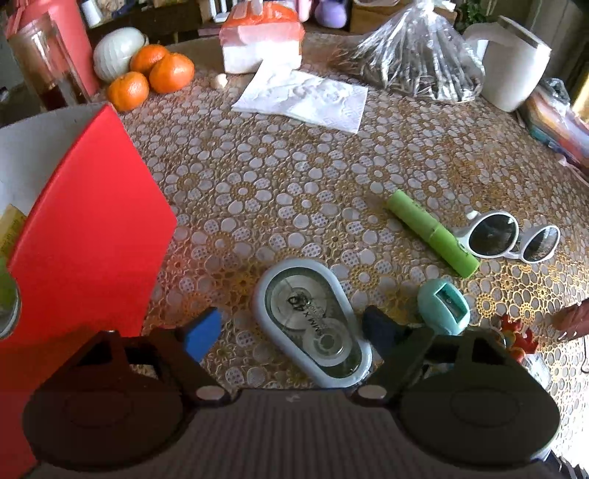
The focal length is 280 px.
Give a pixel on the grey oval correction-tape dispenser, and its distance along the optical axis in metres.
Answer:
(311, 324), 0.145 metres

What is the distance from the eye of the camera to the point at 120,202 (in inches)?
4.70

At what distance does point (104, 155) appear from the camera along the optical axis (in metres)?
0.10

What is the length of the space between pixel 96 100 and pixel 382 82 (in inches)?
14.82

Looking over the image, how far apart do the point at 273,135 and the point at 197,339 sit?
184 millimetres

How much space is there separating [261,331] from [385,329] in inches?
2.90

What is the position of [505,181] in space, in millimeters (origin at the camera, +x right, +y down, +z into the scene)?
(218, -66, 213)

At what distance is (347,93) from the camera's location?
258 mm

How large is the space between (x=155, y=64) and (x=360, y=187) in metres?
0.28

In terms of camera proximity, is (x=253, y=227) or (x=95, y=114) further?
(x=253, y=227)

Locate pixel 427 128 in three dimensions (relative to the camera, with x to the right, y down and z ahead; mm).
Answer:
(140, -120, 240)

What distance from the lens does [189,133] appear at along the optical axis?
23.4cm

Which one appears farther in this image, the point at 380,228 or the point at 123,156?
the point at 380,228

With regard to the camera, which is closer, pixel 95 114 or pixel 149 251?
pixel 95 114

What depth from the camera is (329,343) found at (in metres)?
0.14

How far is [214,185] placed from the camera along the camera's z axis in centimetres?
20.4

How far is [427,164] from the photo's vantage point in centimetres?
21.7

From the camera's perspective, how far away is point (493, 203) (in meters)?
0.20

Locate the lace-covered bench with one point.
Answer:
[294,177]
